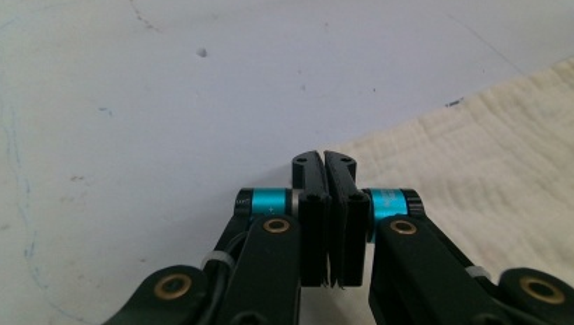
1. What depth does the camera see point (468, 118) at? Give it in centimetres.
18.3 cm
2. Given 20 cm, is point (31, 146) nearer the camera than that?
yep
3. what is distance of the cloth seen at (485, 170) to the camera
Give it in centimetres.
16.2 cm
